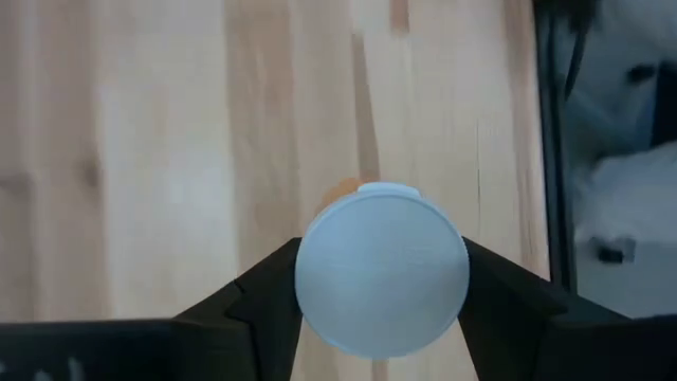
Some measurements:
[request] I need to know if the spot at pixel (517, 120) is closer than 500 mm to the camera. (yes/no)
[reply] Yes.
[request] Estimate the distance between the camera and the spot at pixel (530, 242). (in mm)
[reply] 257 mm.
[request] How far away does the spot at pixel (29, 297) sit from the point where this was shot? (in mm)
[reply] 228 mm.
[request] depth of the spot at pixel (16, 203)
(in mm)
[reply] 227 mm.
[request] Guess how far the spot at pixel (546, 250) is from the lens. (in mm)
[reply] 258 mm.
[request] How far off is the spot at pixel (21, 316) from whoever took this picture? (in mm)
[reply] 227 mm.
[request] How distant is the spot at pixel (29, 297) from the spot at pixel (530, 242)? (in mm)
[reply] 355 mm.
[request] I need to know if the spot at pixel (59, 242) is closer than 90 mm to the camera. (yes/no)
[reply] No.
